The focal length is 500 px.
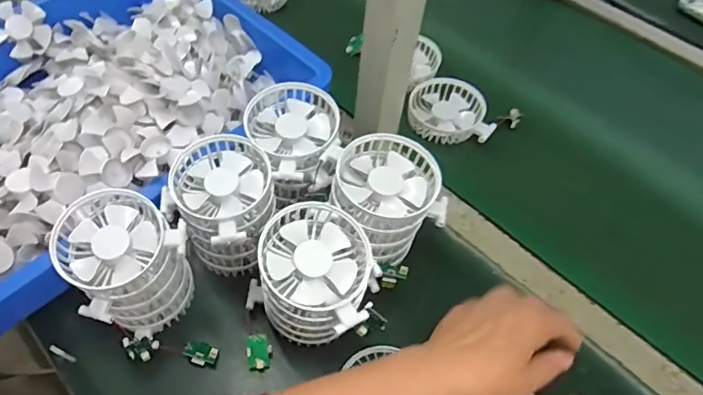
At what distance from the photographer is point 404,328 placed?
471mm

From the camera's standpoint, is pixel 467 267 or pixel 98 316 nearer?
pixel 98 316

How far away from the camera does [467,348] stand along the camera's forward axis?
379mm

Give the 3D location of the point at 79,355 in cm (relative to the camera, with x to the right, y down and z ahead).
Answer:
(-27.0, 15.7, 45.7)

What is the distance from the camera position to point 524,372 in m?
0.386

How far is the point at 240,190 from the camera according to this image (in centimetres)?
44.4

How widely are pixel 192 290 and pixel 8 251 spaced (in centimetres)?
17.3

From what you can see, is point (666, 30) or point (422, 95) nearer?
point (422, 95)

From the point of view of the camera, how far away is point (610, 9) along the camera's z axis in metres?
0.821

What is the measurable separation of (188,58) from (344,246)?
32.1cm

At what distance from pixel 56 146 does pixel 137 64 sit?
0.134 meters

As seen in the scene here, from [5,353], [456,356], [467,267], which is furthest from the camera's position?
[5,353]

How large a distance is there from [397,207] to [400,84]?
160mm

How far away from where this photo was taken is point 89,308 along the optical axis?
1.285 feet

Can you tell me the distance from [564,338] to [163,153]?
401 millimetres

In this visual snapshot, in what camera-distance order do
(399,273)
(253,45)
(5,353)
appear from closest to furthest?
1. (399,273)
2. (253,45)
3. (5,353)

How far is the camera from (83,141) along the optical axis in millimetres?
496

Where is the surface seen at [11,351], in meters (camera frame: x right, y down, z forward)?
(-0.674, 0.306, 0.896)

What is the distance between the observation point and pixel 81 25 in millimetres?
620

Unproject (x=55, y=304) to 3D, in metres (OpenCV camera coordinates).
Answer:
(-0.306, 0.110, 0.475)

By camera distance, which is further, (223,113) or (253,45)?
(253,45)

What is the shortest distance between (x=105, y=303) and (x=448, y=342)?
28.1cm

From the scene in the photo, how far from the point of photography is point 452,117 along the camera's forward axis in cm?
64.8
